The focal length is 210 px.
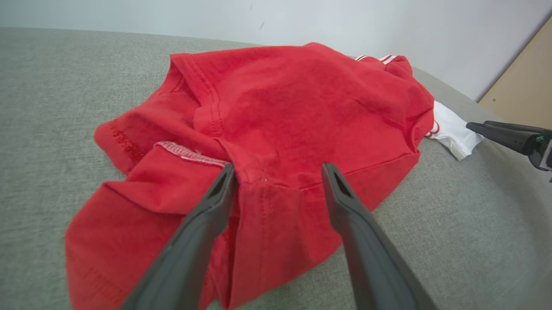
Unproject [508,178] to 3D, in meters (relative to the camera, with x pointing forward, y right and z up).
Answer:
(0.231, 0.264, -0.027)

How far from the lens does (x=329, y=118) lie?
171 mm

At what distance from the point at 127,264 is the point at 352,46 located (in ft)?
2.26

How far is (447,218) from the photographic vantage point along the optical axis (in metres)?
0.17

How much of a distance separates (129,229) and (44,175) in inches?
2.75

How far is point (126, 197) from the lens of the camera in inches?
3.78

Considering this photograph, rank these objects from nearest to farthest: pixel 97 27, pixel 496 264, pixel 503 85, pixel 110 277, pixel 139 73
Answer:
pixel 110 277
pixel 496 264
pixel 139 73
pixel 97 27
pixel 503 85

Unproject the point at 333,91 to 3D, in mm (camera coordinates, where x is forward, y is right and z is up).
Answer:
(175, 48, 53)

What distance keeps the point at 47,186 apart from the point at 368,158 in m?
0.21

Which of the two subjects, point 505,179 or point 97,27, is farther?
point 97,27

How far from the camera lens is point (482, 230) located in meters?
0.17

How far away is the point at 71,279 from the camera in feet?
0.27

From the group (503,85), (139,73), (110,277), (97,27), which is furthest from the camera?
(503,85)

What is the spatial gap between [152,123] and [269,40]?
47.6 centimetres

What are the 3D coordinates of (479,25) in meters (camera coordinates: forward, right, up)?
(0.686, 0.704, 0.449)

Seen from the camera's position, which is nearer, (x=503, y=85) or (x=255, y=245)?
(x=255, y=245)

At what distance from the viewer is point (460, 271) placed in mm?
145

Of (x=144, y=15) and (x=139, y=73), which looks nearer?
(x=139, y=73)

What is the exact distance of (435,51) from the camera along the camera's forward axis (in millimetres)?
710

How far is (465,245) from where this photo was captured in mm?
158

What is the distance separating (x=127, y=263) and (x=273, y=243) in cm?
6.6

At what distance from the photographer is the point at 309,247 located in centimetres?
12.2

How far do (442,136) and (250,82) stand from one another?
23.7 cm
